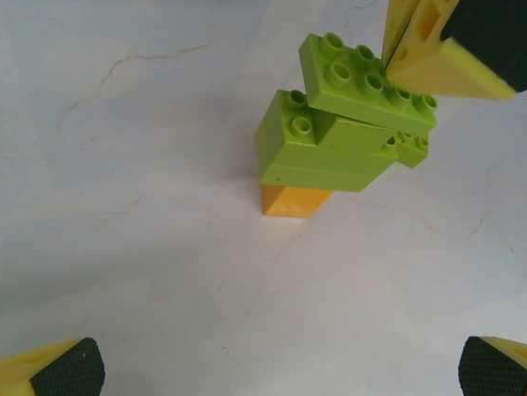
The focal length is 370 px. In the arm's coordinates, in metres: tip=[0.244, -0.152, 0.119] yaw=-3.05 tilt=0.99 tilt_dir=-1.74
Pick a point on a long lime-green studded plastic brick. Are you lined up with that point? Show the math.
Long lime-green studded plastic brick: at (291, 126)
Spot straight below the gripper: (202, 386)
Error right in the image ≈ 0.015 m
Error up in the image ≈ 0.099 m
Image right, in the arm's axes = (cos(yaw), sin(yaw)) = (cos(-3.05), sin(-3.05)) = (-0.996, -0.091)
Image up, in the arm's axes = (-sin(yaw), cos(yaw)) = (0.091, -0.996)
Move = error right · image right + error up · image up = 0.015 · (-0.996, -0.091) + 0.099 · (0.091, -0.996) = (-0.006, -0.100) m
New position = tip + move = (0.244, -0.152) + (-0.006, -0.100) = (0.238, -0.252) m
Distance to move = √((-0.006)² + (-0.100)²) = 0.100 m
Lined up (within 0.02 m)? 0.100 ≥ 0.02, so no
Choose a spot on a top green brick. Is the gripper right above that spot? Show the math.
Top green brick: at (347, 84)
Spot straight below the gripper: (202, 386)
Error right in the image ≈ 0.027 m
Error up in the image ≈ 0.100 m
Image right, in the arm's axes = (cos(yaw), sin(yaw)) = (cos(-3.05), sin(-3.05)) = (-0.996, -0.091)
Image up, in the arm's axes = (-sin(yaw), cos(yaw)) = (0.091, -0.996)
Move = error right · image right + error up · image up = 0.027 · (-0.996, -0.091) + 0.100 · (0.091, -0.996) = (-0.018, -0.102) m
New position = tip + move = (0.244, -0.152) + (-0.018, -0.102) = (0.226, -0.254) m
Distance to move = √((-0.018)² + (-0.102)²) = 0.104 m
Lined up (within 0.02 m)? 0.104 ≥ 0.02, so no
